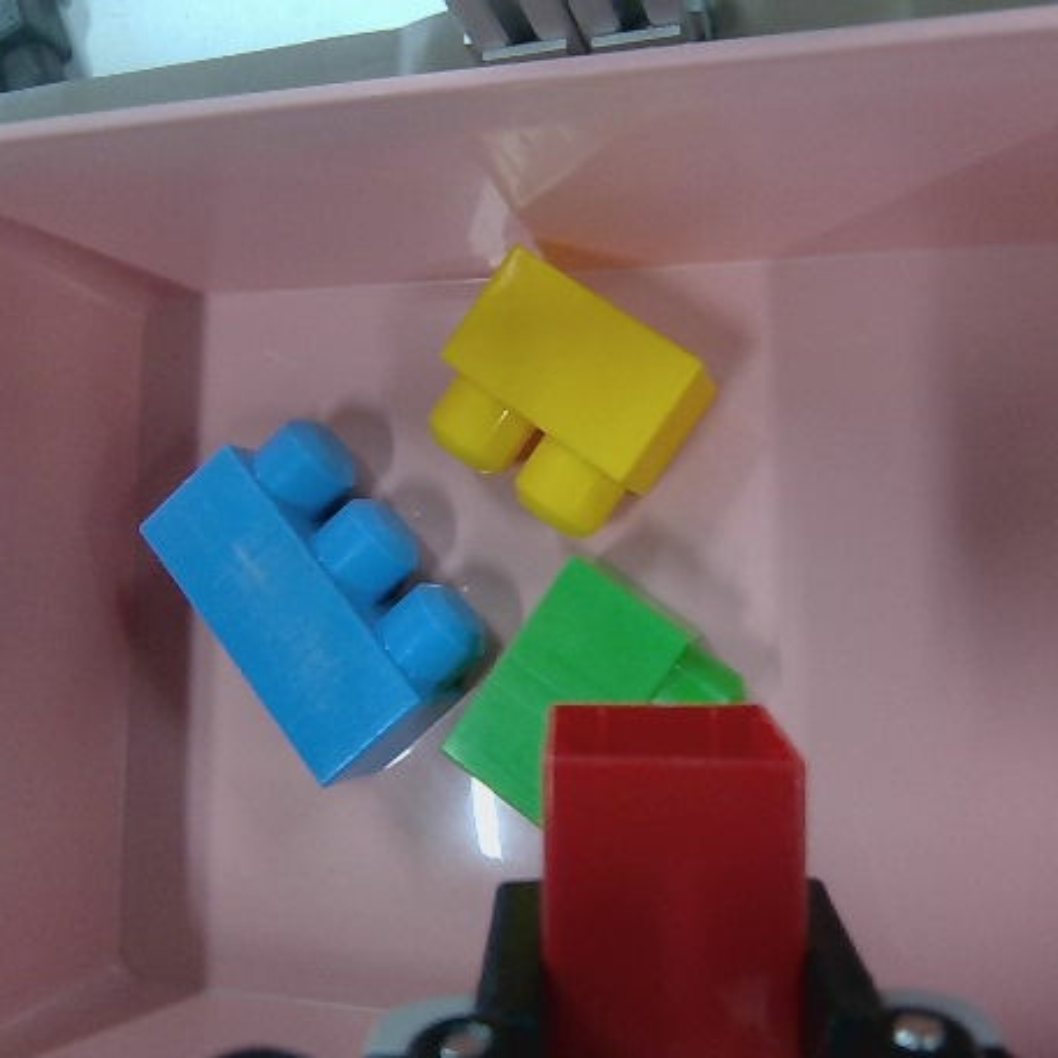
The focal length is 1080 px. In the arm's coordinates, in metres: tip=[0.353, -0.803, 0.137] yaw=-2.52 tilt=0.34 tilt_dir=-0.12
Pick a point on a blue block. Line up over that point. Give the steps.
Blue block: pixel (288, 569)
Going straight down, the gripper lands at: (756, 823)
Error right in the picture ≈ -0.119 m
Error up in the picture ≈ 0.071 m
Picture right, in the arm's axes = (cos(yaw), sin(yaw)) = (cos(-2.52), sin(-2.52)) = (-0.813, -0.582)
Picture up, in the arm's axes = (-sin(yaw), cos(yaw)) = (0.582, -0.813)
Move = error right * picture right + error up * picture up = -0.119 * (-0.813, -0.582) + 0.071 * (0.582, -0.813) = (0.138, 0.012) m
New position = tip + move = (0.353, -0.803) + (0.138, 0.012) = (0.491, -0.791) m
Distance to move = sqrt(0.138^2 + 0.012^2) = 0.139 m
Lined up to begin with (within 0.02 m)? 0.139 >= 0.02, so no
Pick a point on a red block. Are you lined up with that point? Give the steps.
Red block: pixel (676, 871)
Going straight down, the gripper lands at: (756, 823)
Error right in the picture ≈ 0.008 m (measured in the arm's xy plane; from this camera angle, the point appears left of the landing spot)
Error up in the picture ≈ 0.016 m (measured in the arm's xy plane; from this camera angle, the point appears below the landing spot)
Picture right, in the arm's axes = (cos(yaw), sin(yaw)) = (cos(-2.52), sin(-2.52)) = (-0.813, -0.582)
Picture up, in the arm's axes = (-sin(yaw), cos(yaw)) = (0.582, -0.813)
Move = error right * picture right + error up * picture up = 0.008 * (-0.813, -0.582) + 0.016 * (0.582, -0.813) = (0.003, -0.018) m
New position = tip + move = (0.353, -0.803) + (0.003, -0.018) = (0.356, -0.821) m
Distance to move = sqrt(0.003^2 + (-0.018)^2) = 0.018 m
Lined up (within 0.02 m)? 0.018 < 0.02, so yes
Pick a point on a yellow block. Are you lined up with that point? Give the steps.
Yellow block: pixel (553, 360)
Going straight down, the gripper lands at: (756, 823)
Error right in the picture ≈ -0.043 m
Error up in the picture ≈ 0.122 m
Picture right, in the arm's axes = (cos(yaw), sin(yaw)) = (cos(-2.52), sin(-2.52)) = (-0.813, -0.582)
Picture up, in the arm's axes = (-sin(yaw), cos(yaw)) = (0.582, -0.813)
Move = error right * picture right + error up * picture up = -0.043 * (-0.813, -0.582) + 0.122 * (0.582, -0.813) = (0.106, -0.074) m
New position = tip + move = (0.353, -0.803) + (0.106, -0.074) = (0.459, -0.877) m
Distance to move = sqrt(0.106^2 + (-0.074)^2) = 0.129 m
Lined up (within 0.02 m)? 0.129 >= 0.02, so no
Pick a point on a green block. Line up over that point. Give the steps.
Green block: pixel (592, 643)
Going straight down, the gripper lands at: (756, 823)
Error right in the picture ≈ -0.035 m
Error up in the picture ≈ 0.049 m
Picture right, in the arm's axes = (cos(yaw), sin(yaw)) = (cos(-2.52), sin(-2.52)) = (-0.813, -0.582)
Picture up, in the arm's axes = (-sin(yaw), cos(yaw)) = (0.582, -0.813)
Move = error right * picture right + error up * picture up = -0.035 * (-0.813, -0.582) + 0.049 * (0.582, -0.813) = (0.057, -0.019) m
New position = tip + move = (0.353, -0.803) + (0.057, -0.019) = (0.410, -0.822) m
Distance to move = sqrt(0.057^2 + (-0.019)^2) = 0.060 m
Lined up to begin with (within 0.02 m)? 0.060 >= 0.02, so no
